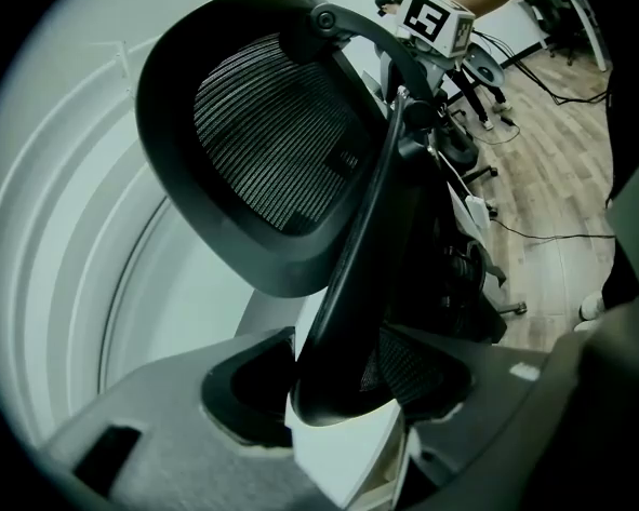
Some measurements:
Camera-to-spot at pixel (465, 153) range? Use a full sentence. The distance from the camera to the spot at pixel (465, 153) is 23.0 in.
Which is farther away in this picture, the spot at pixel (451, 133) or the spot at pixel (184, 227)? Use a full sentence. Between the spot at pixel (451, 133) and the spot at pixel (184, 227), the more distant from the lens is the spot at pixel (184, 227).
Compute the norm of the vector from the spot at pixel (192, 326) to the spot at pixel (211, 287). Use a full sentence. The straight-line distance between the spot at pixel (192, 326) and the spot at pixel (211, 287) is 9.8 in.
For the log: distance between the spot at pixel (184, 227) and the spot at pixel (471, 178)? Use a full sentence. The vector from the spot at pixel (184, 227) to the spot at pixel (471, 178) has a length of 77.0 in.
Tell me the distance from the camera to the spot at pixel (192, 326). Tell me briefly. The depth of the spot at pixel (192, 326) is 29.7 in.
what is distance of the spot at pixel (211, 287) to the camera
Use a full sentence. From where the picture was taken, the spot at pixel (211, 287) is about 32.6 in away.
